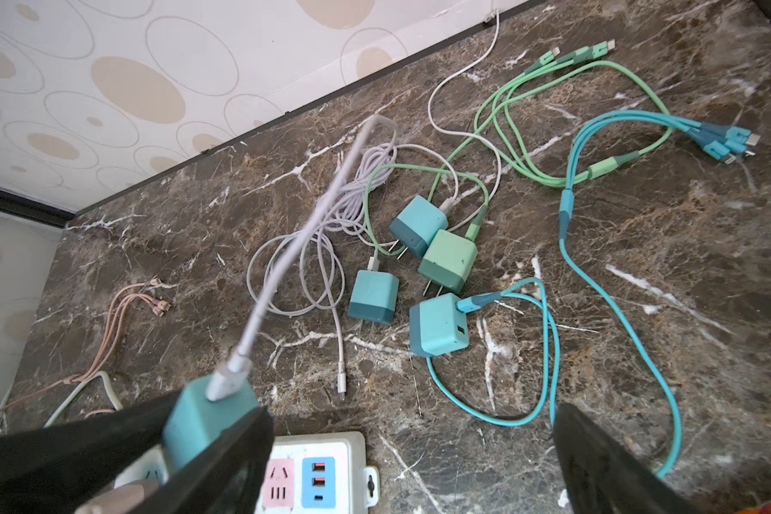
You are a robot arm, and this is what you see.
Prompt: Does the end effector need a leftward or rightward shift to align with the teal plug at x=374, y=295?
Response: Left.

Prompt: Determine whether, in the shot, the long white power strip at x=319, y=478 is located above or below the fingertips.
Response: In the shot, the long white power strip at x=319, y=478 is below the fingertips.

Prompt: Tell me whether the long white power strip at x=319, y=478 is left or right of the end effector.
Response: The answer is left.

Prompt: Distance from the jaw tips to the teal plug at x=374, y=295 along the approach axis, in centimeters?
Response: 17.1 cm ahead.

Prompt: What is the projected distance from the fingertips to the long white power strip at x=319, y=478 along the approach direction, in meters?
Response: The long white power strip at x=319, y=478 is 0.077 m ahead.

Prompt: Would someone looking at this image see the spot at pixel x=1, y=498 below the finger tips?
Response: Yes.

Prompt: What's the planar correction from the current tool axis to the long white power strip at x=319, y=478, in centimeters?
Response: To center the long white power strip at x=319, y=478 on the tool axis, the gripper moves 7.6 cm left and 17.8 cm down.

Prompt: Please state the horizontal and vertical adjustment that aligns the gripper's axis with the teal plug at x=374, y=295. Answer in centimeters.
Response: The sideways and vertical offset from the gripper's axis to the teal plug at x=374, y=295 is 3.4 cm left and 6.9 cm down.

